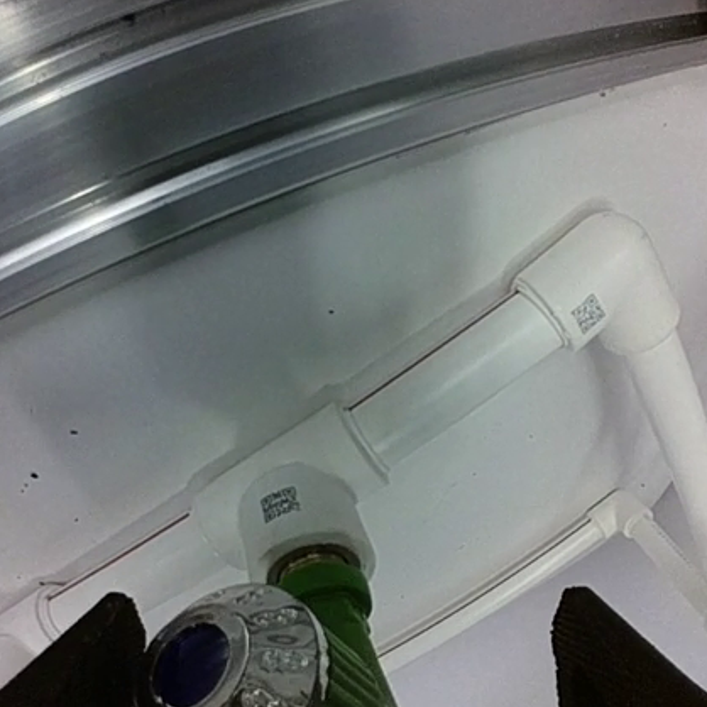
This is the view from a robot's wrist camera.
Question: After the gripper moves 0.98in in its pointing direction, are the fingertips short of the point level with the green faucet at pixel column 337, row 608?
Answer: Yes

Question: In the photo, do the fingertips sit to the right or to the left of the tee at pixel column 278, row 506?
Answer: Right

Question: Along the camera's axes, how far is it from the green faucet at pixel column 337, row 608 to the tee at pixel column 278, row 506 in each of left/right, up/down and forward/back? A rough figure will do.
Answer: Left by 1in, up by 1in and forward by 1in

